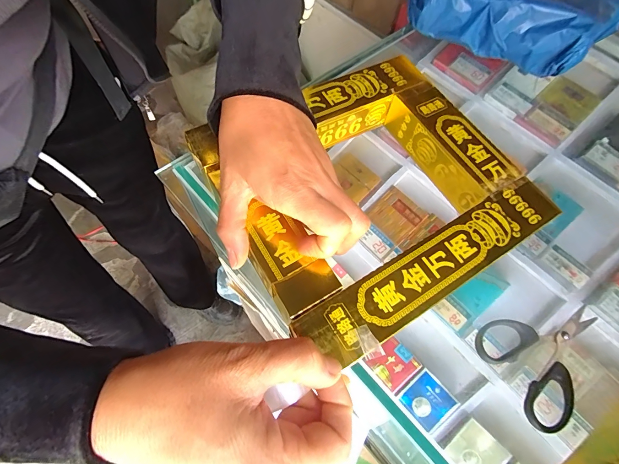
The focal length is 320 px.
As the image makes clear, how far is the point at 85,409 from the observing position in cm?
13.2

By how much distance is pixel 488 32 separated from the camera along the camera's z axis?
378mm

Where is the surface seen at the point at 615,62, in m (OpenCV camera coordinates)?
(0.420, -0.232, 0.438)

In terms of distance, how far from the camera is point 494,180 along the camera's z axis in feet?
0.877

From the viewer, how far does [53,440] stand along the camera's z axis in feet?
0.425

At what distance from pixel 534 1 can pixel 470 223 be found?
0.935 ft

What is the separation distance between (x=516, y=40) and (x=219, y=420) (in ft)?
1.556

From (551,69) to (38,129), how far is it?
58.2 cm

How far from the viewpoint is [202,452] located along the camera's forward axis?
13.1cm

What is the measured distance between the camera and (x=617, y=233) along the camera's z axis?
0.402m

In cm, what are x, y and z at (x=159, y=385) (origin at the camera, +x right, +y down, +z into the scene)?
(-6.6, 6.7, 13.9)

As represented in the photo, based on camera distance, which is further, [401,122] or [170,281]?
[170,281]

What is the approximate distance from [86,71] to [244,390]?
43.1cm

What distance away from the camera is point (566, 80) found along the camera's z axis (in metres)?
0.452

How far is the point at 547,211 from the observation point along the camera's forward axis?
252mm

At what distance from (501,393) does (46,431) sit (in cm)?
44.1

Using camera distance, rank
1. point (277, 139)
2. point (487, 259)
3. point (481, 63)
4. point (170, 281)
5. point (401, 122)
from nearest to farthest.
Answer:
point (277, 139) → point (487, 259) → point (401, 122) → point (481, 63) → point (170, 281)

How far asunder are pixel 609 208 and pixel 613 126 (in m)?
0.130

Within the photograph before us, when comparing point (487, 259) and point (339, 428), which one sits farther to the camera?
point (487, 259)

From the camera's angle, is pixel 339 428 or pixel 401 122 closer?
pixel 339 428

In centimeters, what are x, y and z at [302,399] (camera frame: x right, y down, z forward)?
(-0.4, 9.4, 17.8)

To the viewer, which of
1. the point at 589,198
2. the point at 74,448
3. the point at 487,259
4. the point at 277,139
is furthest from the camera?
the point at 589,198

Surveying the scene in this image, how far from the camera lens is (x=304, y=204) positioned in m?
0.198
